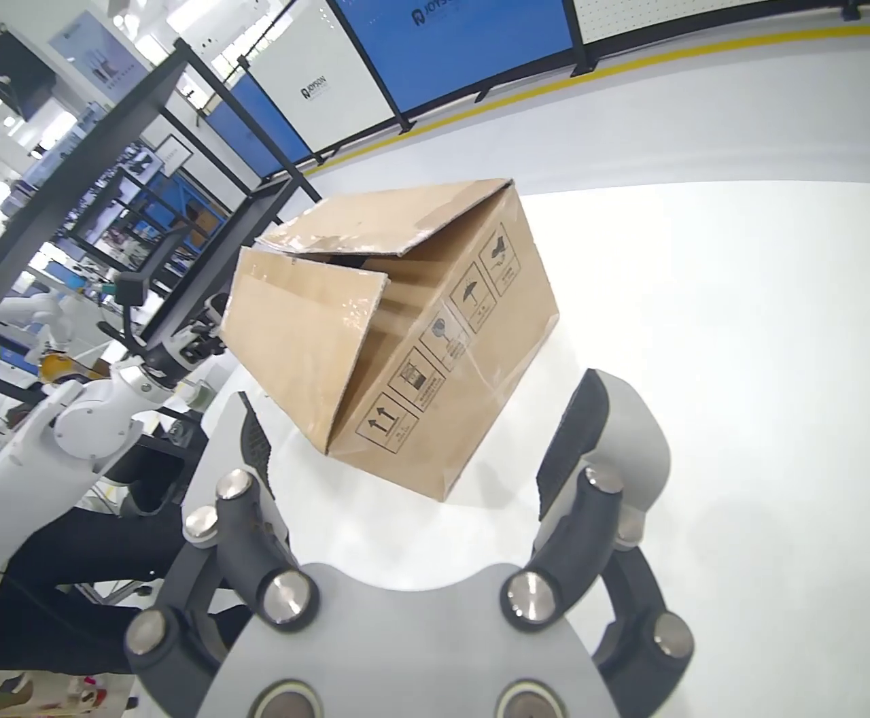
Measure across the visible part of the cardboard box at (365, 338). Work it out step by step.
Physical size ≈ 22.8 cm
Endpoints: (305, 434), (465, 182)
Size in the image = sqrt((465 - 305)^2 + (434 - 182)^2) = 299 px
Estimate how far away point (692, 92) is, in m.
1.35
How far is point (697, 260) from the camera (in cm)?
31.0
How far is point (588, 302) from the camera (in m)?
0.35
